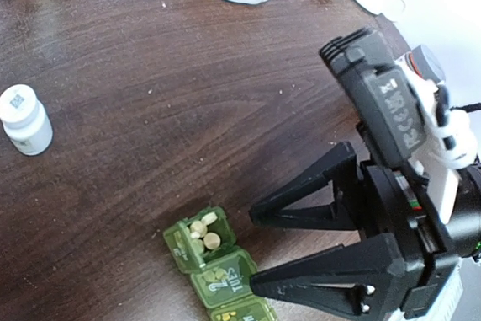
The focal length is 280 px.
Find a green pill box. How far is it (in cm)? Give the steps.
Location: (222, 282)
Edges: (198, 296), (255, 264)
Size in pixels = sqrt((255 - 198)**2 + (296 - 264)**2) = 65 px
Actual size ~ 4.1 cm
Distance = focal length * actual size / size in pixels = 280 * 4.1 / 65 = 17.7 cm
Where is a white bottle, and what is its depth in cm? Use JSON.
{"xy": [23, 115], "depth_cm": 12.5}
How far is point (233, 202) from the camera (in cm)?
22.2
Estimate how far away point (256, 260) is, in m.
0.22
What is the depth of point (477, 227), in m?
0.12
